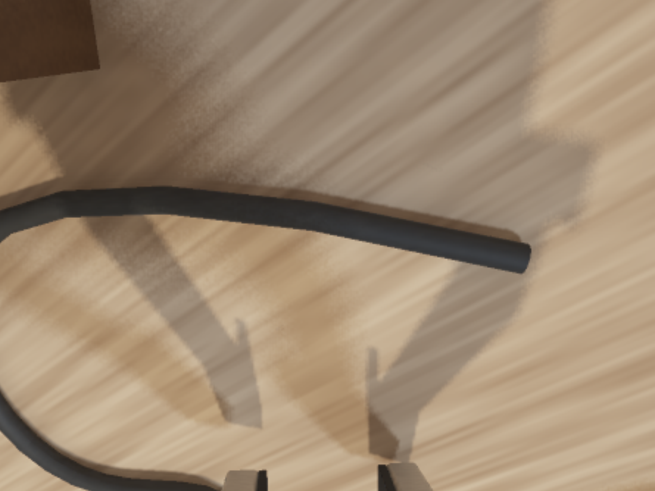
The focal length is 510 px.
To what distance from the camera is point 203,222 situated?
11.6cm

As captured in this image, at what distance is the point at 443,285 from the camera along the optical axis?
0.370 feet

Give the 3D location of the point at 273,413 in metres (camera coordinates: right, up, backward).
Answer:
(-0.015, -0.045, -0.134)

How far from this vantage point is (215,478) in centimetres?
14.7

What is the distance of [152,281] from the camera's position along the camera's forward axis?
12.4cm

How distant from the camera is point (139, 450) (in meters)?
0.147

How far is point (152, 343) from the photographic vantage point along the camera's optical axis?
0.131 metres

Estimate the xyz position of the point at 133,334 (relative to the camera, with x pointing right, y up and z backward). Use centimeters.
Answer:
(-5.1, -2.3, -13.1)

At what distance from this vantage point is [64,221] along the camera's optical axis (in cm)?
12.1

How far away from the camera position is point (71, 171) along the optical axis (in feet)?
0.379

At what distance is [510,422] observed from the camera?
124mm
